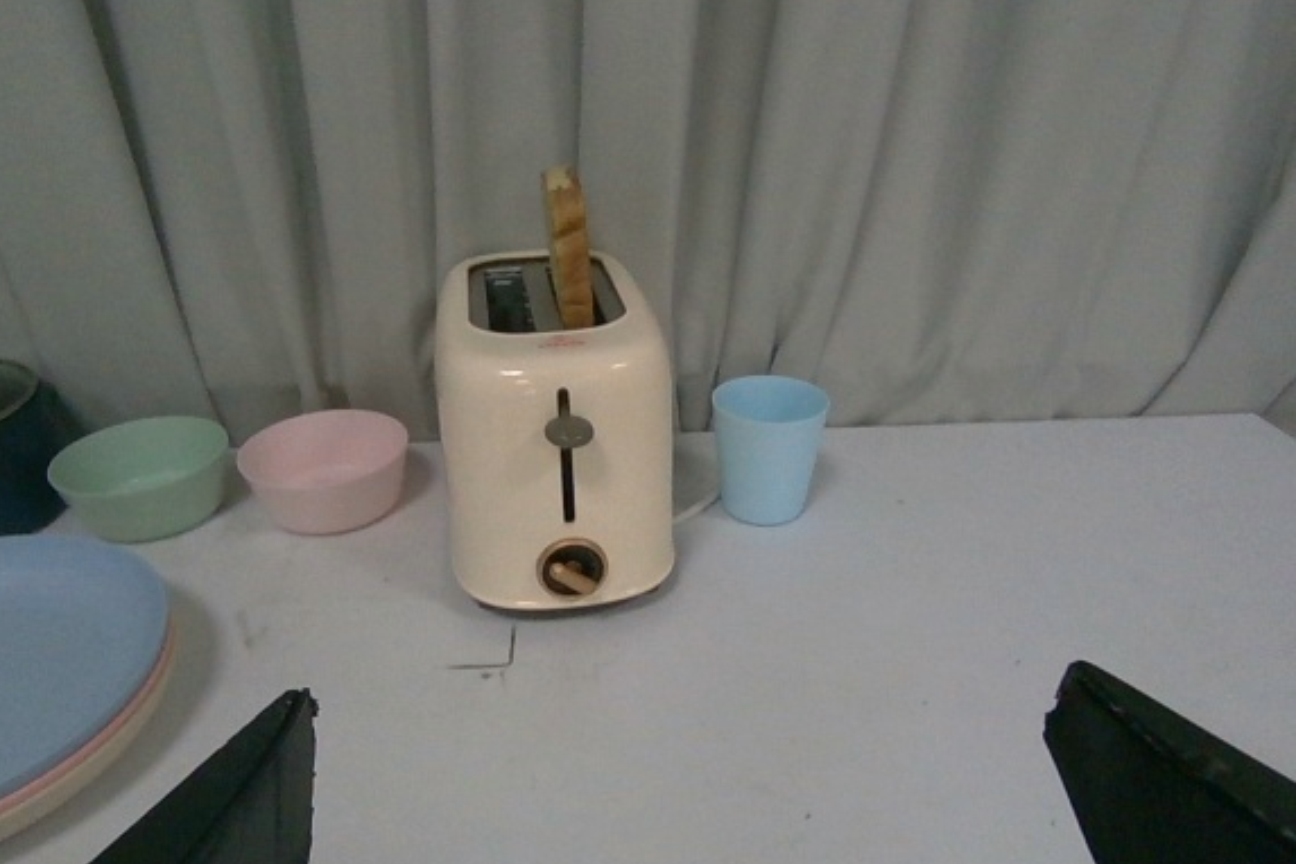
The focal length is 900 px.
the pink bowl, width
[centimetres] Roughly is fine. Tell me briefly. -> Roughly 11 centimetres.
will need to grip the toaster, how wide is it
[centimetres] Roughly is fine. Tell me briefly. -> My estimate is 12 centimetres.
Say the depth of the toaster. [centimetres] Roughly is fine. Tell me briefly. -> It's about 46 centimetres away.
